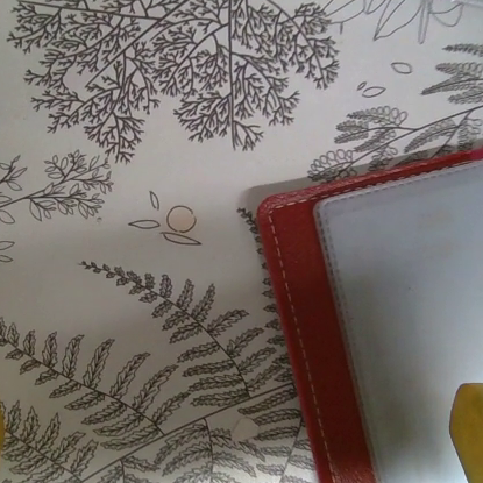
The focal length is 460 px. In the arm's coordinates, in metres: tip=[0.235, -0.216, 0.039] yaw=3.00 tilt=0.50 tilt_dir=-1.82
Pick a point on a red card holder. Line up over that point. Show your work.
Red card holder: at (295, 255)
Going straight down, the gripper lands at: (219, 376)
Error right in the picture ≈ 0.020 m
Error up in the picture ≈ 0.031 m
Picture right, in the arm's axes = (cos(yaw), sin(yaw)) = (cos(3.00), sin(3.00)) = (-0.990, 0.141)
Picture up, in the arm's axes = (-sin(yaw), cos(yaw)) = (-0.141, -0.990)
Move = error right * picture right + error up * picture up = 0.020 * (-0.990, 0.141) + 0.031 * (-0.141, -0.990) = (-0.024, -0.028) m
New position = tip + move = (0.235, -0.216) + (-0.024, -0.028) = (0.211, -0.244) m
Length of the move = sqrt((-0.024)^2 + (-0.028)^2) = 0.037 m
Lined up already (within 0.02 m)? 0.037 >= 0.02, so no
